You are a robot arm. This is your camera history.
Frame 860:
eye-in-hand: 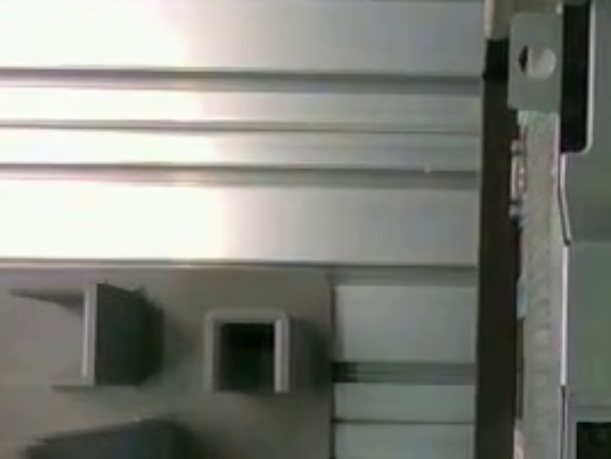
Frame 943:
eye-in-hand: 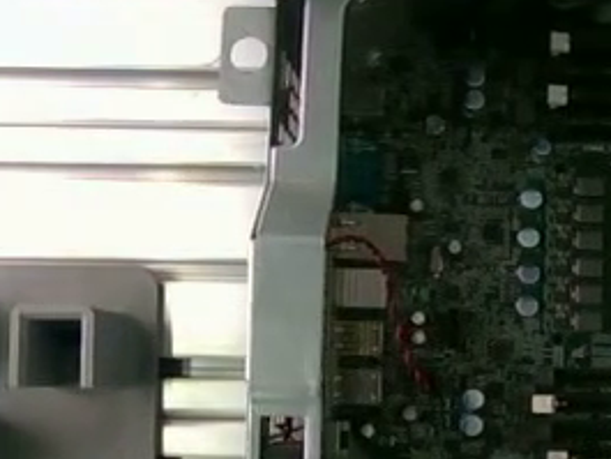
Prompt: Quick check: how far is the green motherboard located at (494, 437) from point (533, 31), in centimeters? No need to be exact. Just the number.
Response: 16

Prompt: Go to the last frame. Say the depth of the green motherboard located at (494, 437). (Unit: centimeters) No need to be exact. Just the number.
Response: 34

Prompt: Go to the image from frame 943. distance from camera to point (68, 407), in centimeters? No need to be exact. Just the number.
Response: 38

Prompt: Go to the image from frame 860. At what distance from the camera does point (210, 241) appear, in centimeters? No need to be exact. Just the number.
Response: 39

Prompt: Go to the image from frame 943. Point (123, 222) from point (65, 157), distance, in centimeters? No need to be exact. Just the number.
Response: 4

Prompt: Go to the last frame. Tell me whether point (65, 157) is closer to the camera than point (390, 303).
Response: no

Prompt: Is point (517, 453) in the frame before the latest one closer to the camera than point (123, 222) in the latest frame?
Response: yes

